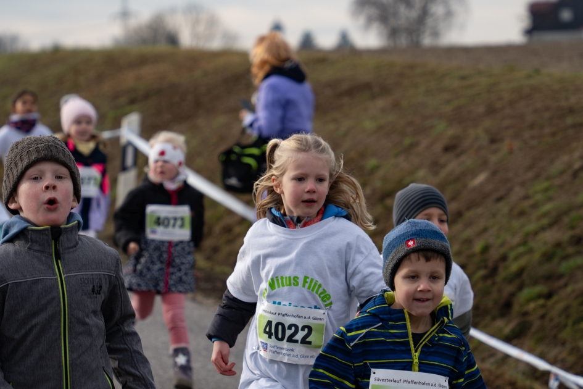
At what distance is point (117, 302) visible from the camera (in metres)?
5.70

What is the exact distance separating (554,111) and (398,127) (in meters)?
3.75

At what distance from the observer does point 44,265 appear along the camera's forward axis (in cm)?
517

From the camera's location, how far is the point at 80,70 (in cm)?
4553

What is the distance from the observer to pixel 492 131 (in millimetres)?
17672

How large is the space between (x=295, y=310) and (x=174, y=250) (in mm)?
4661

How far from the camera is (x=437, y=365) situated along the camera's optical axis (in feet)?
16.9

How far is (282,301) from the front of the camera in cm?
611

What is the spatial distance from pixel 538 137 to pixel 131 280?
7.27m

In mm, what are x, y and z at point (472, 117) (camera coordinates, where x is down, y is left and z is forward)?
(-1080, -2542, 19187)

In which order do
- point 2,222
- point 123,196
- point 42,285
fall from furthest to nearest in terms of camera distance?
point 123,196, point 2,222, point 42,285

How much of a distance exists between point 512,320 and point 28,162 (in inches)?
271

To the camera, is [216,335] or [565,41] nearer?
[216,335]

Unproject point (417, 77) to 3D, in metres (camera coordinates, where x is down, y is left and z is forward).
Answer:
(-2.24, -2.41, 26.16)

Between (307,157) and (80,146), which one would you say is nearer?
(307,157)

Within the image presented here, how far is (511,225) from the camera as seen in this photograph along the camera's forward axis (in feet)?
44.1

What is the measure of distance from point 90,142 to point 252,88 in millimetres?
20503

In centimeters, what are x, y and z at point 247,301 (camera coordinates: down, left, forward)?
(51, 21, 660)

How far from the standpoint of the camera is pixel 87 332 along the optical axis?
5305 millimetres

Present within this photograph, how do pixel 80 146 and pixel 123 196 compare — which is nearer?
pixel 80 146

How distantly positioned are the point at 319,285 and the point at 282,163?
708 mm

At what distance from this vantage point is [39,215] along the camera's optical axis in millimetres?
5238

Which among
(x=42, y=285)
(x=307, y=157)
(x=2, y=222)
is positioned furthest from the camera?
(x=2, y=222)
